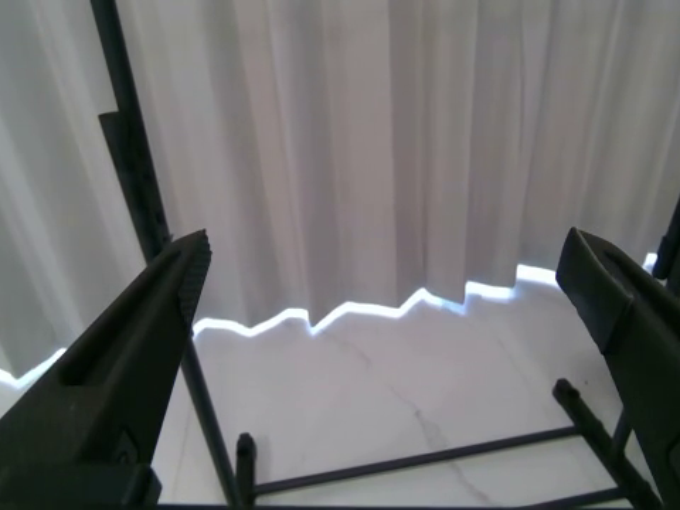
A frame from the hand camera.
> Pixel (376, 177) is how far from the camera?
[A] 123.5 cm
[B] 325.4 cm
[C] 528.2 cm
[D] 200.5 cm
A
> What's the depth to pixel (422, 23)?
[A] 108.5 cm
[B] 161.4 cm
A
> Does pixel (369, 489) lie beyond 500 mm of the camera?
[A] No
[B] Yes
B
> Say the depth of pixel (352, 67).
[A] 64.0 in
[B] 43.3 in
B
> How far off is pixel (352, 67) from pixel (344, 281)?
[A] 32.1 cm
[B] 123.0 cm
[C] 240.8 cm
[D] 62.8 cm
D
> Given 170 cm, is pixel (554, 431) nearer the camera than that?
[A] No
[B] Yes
B
